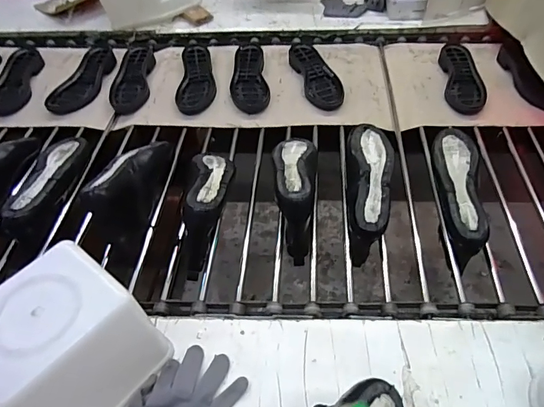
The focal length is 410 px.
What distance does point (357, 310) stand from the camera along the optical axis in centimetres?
62.0

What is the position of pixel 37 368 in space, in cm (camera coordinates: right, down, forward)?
(-21.6, 15.3, 39.9)

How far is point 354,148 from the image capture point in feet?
2.450

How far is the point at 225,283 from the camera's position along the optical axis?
33.28 inches

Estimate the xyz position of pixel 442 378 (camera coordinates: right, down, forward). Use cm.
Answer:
(21.7, 22.2, 51.6)

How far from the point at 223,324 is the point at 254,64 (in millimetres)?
694

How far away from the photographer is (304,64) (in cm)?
102.7

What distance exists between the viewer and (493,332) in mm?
548

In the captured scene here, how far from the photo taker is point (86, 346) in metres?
0.423

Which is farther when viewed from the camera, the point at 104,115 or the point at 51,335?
the point at 104,115

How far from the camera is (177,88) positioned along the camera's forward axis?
3.324 feet

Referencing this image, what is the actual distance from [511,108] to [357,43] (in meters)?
0.456

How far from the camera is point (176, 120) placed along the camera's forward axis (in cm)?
94.6

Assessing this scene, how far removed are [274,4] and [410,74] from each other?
502 millimetres

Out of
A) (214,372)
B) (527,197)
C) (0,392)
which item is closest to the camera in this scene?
(0,392)

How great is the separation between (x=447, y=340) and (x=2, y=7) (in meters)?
1.491

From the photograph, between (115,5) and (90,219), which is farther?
(115,5)

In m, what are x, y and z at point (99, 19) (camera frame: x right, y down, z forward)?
(-0.515, -0.552, 1.268)

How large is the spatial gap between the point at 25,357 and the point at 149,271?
0.915 ft

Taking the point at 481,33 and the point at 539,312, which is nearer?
the point at 539,312

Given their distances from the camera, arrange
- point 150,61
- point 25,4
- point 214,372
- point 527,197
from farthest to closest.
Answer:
point 25,4 → point 150,61 → point 527,197 → point 214,372

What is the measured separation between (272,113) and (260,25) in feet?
1.198

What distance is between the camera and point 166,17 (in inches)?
46.51
